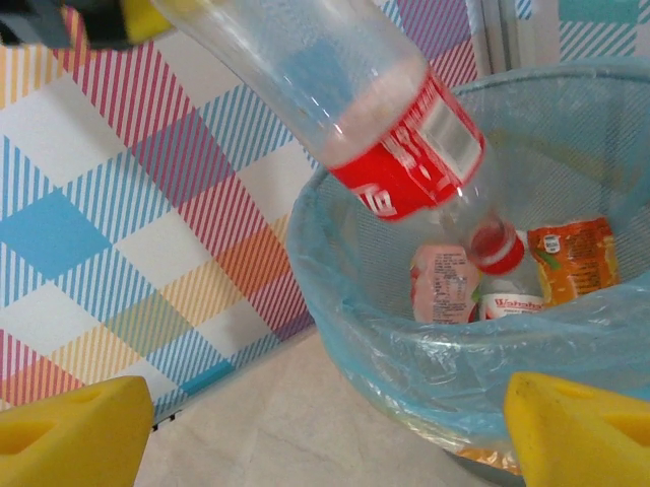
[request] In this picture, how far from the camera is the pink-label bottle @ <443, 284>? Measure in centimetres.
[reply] The depth is 37.9 cm.
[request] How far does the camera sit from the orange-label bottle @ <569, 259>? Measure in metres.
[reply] It's about 0.321 m away.
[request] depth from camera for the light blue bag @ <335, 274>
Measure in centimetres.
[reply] Roughly 23.6 cm from the viewpoint.
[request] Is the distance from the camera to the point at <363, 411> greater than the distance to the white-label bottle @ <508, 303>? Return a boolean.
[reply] true
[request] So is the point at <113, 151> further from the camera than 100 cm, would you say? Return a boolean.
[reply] false
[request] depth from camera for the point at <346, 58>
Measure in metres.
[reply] Around 0.152 m.
